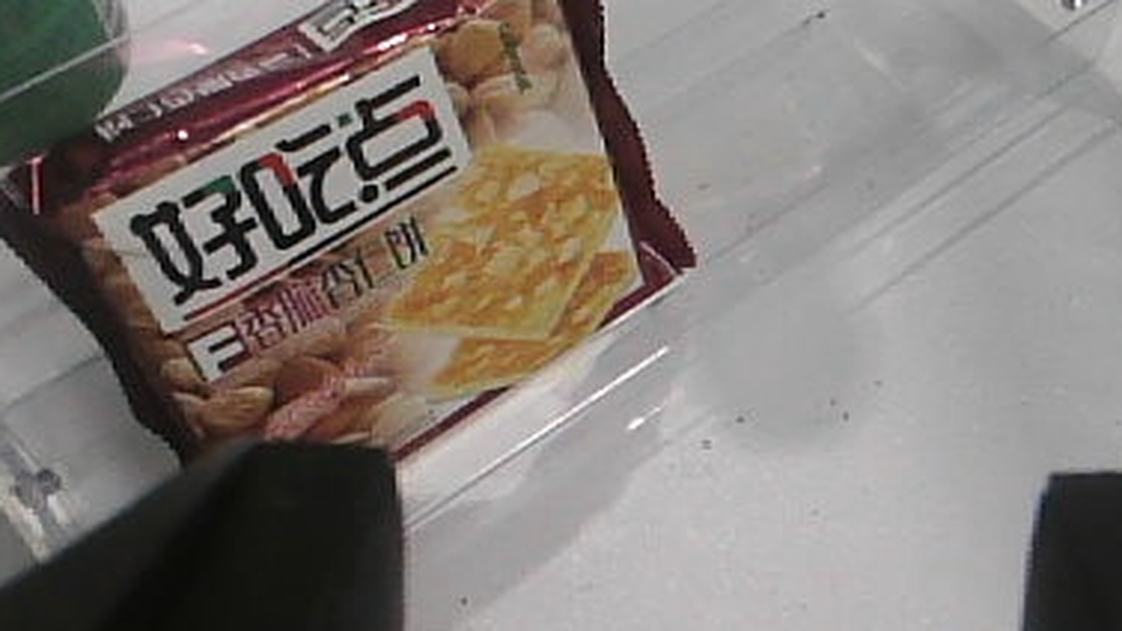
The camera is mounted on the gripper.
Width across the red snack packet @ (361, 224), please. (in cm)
13.6 cm

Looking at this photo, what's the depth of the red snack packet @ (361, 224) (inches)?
13.4 in

